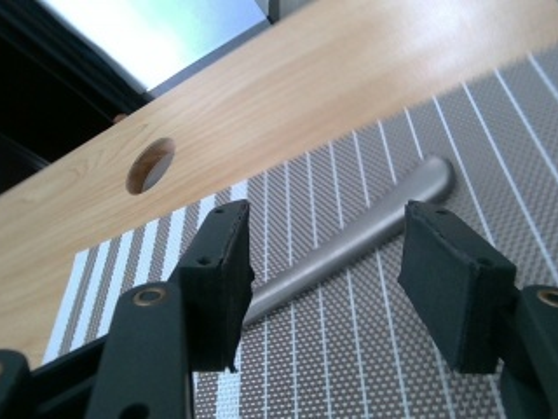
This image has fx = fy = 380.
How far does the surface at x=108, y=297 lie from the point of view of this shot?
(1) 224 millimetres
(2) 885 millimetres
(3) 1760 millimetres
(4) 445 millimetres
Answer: (1) 224 millimetres
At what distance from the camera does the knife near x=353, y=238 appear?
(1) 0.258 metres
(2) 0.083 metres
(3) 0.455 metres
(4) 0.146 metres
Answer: (4) 0.146 metres
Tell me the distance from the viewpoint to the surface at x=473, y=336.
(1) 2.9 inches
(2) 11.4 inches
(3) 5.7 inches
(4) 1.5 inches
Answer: (1) 2.9 inches
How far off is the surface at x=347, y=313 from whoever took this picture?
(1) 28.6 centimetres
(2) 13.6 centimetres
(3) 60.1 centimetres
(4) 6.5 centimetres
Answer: (2) 13.6 centimetres
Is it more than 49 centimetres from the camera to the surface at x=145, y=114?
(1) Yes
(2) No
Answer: (2) No
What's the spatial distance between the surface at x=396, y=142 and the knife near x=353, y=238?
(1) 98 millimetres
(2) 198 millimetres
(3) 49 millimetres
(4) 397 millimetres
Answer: (3) 49 millimetres
